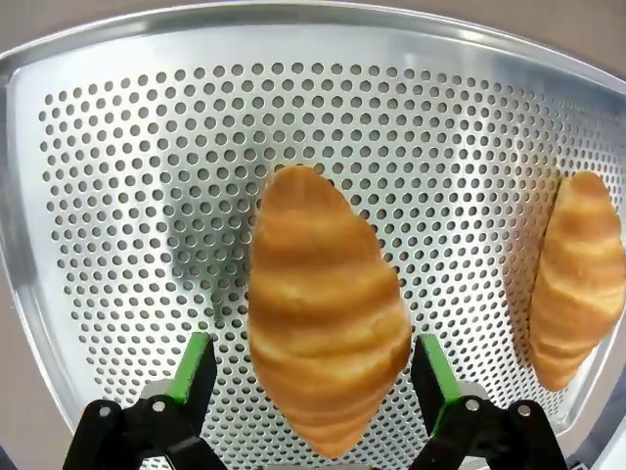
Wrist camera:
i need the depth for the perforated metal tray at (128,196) 136 mm.
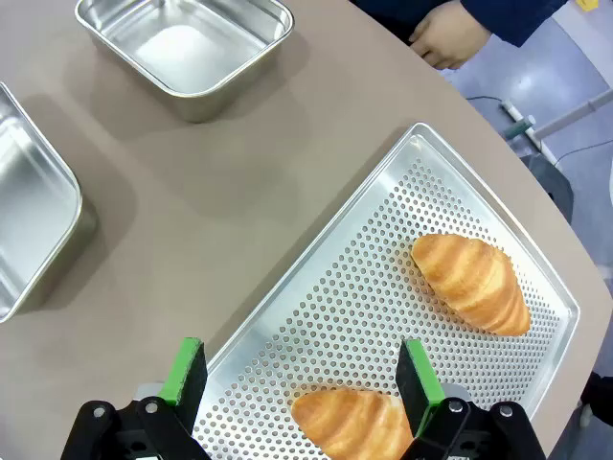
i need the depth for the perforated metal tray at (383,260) 283 mm.
